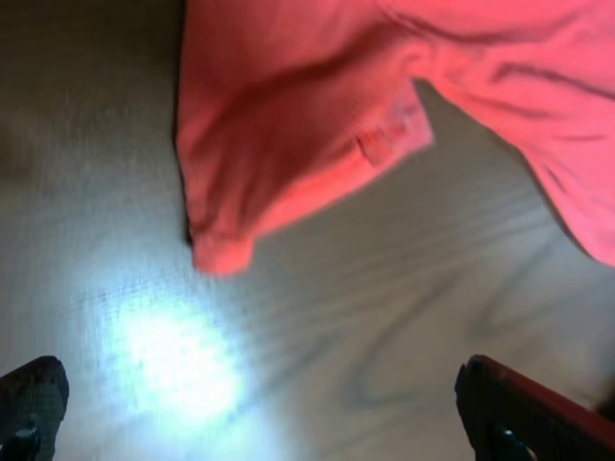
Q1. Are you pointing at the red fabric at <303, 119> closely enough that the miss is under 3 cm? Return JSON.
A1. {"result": false}

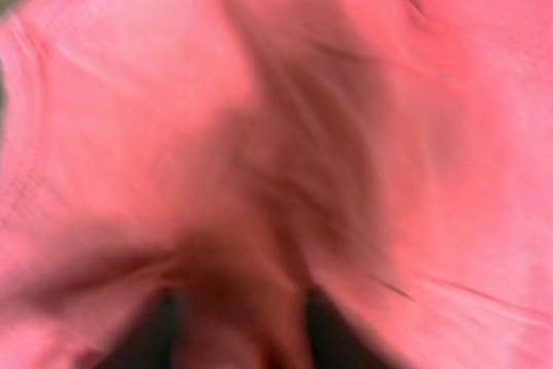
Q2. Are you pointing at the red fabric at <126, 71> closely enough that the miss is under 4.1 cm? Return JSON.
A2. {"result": false}

